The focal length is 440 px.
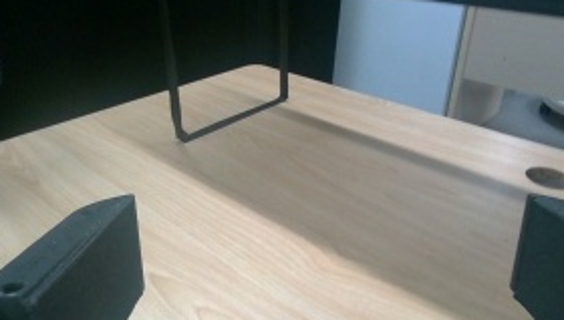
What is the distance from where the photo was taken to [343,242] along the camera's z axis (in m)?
0.45

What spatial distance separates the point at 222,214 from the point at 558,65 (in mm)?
1487

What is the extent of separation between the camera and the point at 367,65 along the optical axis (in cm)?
202.1

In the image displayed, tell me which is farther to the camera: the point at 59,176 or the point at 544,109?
the point at 544,109

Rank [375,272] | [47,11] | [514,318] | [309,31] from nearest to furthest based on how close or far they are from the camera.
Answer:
[514,318] → [375,272] → [47,11] → [309,31]

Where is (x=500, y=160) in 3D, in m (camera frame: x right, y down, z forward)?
(0.305, 0.000, 0.606)

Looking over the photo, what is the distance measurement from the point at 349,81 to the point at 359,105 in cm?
136.0

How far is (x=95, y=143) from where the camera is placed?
0.67 meters

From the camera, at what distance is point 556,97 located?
60.98 inches

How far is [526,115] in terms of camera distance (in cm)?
219.8

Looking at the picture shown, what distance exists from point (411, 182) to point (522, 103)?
6.994 feet

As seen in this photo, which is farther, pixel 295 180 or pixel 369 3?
pixel 369 3

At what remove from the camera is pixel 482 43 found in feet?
5.49

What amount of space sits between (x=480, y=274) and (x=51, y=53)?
42.64 inches

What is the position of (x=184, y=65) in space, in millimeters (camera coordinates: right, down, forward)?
(-289, -279, 1325)

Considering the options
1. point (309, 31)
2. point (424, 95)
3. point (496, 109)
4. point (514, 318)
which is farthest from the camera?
point (496, 109)

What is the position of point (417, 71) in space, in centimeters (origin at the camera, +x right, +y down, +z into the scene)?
(57.4, -37.2, 186.3)

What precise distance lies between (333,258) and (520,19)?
1.49 meters

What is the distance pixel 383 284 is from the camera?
0.39 metres

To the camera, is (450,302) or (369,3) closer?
(450,302)

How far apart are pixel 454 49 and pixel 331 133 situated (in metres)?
1.25

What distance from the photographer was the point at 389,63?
1.94 meters

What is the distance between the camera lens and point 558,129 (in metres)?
2.05
